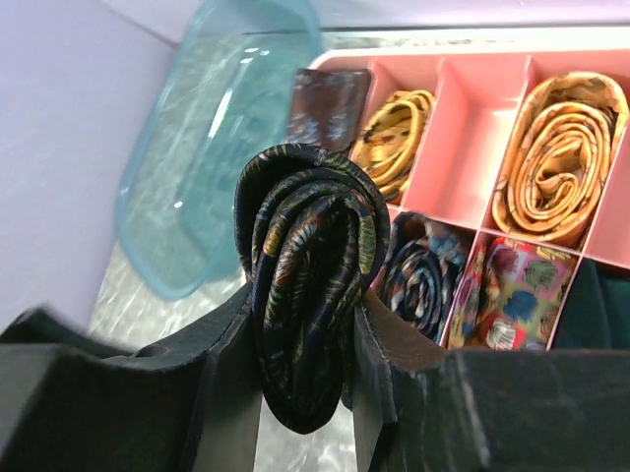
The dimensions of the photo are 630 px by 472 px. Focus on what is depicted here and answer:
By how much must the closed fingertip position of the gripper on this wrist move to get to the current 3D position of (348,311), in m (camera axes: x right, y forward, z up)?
(0.013, -0.041, -0.003)

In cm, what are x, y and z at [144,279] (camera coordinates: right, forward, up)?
(-21.5, 46.6, -5.5)

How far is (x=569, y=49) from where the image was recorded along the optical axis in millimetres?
222

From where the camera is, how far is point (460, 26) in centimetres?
34.1

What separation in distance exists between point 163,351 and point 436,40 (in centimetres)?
37.3

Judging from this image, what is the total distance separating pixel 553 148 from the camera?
24.8 cm

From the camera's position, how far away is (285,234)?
10.3cm

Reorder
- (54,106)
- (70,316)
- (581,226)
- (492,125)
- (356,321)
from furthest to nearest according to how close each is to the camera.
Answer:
(70,316) > (54,106) > (492,125) > (581,226) > (356,321)

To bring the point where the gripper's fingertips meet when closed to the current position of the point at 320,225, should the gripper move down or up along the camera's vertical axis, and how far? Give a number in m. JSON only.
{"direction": "up", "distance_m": 0.021}

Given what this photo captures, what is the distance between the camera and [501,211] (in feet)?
0.830

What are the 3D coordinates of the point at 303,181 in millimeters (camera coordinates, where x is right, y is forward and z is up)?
(-5, 110, 15)

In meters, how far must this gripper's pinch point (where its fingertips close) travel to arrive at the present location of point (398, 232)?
0.150

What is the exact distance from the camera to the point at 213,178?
1.781ft

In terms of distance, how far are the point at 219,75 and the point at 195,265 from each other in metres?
0.288

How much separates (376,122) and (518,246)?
0.464ft

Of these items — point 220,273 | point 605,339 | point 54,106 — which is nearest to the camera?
point 605,339

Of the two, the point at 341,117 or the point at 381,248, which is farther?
the point at 341,117

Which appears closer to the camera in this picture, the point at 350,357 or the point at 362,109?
the point at 350,357

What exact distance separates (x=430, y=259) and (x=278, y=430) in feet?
0.861

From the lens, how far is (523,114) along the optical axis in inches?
9.94

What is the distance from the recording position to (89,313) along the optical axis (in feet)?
2.352

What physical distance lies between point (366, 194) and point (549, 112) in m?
0.205

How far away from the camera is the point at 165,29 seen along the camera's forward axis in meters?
0.635

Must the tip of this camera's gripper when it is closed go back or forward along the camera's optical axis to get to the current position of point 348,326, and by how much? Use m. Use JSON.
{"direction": "back", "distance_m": 0.040}

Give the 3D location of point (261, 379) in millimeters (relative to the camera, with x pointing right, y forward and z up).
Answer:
(-17, 107, -40)

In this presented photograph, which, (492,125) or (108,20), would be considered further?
(108,20)

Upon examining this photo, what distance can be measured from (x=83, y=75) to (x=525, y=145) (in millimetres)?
645
